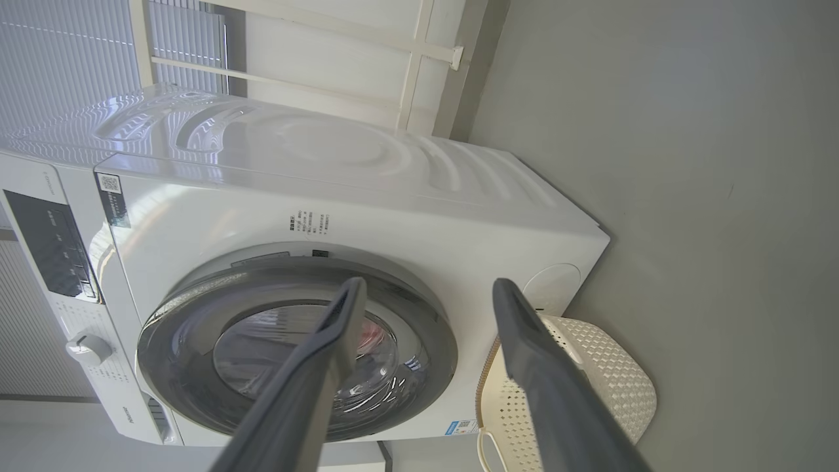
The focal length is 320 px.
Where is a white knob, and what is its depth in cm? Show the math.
Location: (88, 349)
Endpoints: (75, 336), (101, 362)
Span in the image = √((101 - 75)² + (362 - 336)²) = 37 px
Real span ≈ 5.0 cm
Distance = focal length × real span / span in the image = 320 × 5.0 / 37 = 43.2 cm
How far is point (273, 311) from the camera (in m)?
0.442
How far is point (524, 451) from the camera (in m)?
0.537
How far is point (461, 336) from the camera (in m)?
0.537
